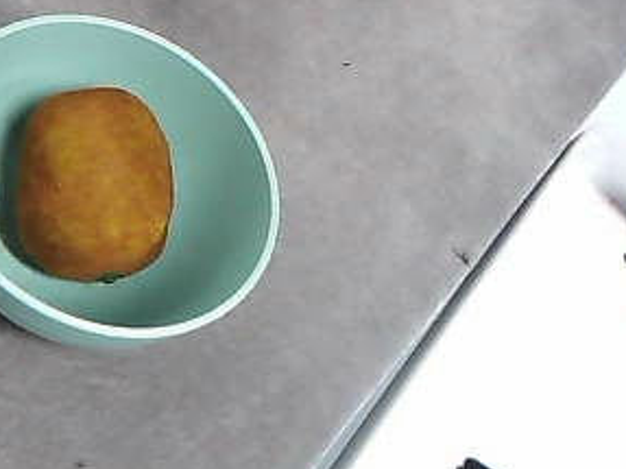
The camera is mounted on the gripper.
what is distance of the spot at pixel (404, 463) to the camera
Answer in cm. Number only.
39.2
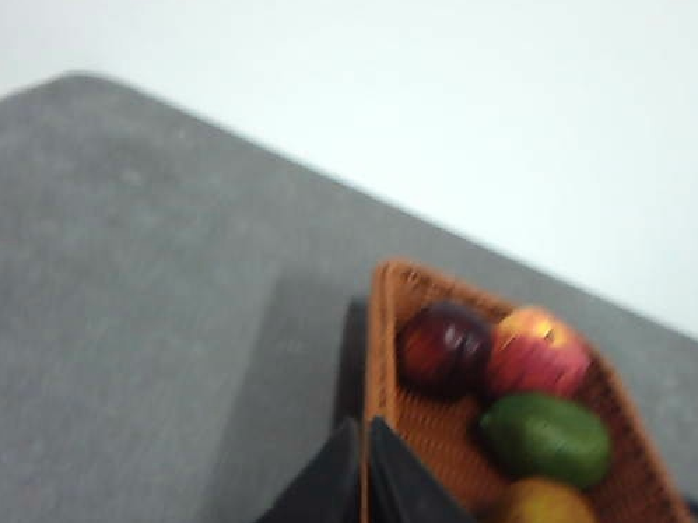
what is distance of the spot at pixel (588, 450) to the camera
Answer in cm. Number only.
36.9
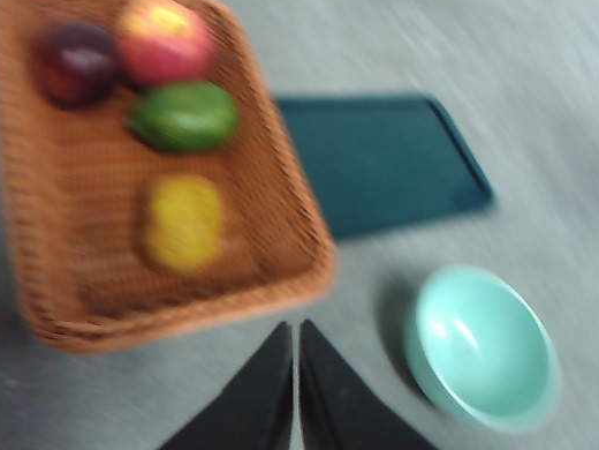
what is distance of the basket at pixel (150, 320) to the camera
Answer in cm. Number only.
29.6
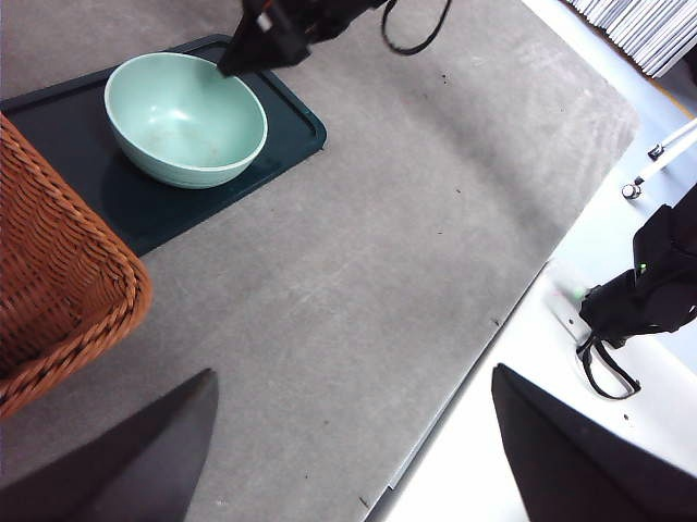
what is distance of the plate at pixel (164, 208) to the camera
Answer in cm. Number only.
39.9
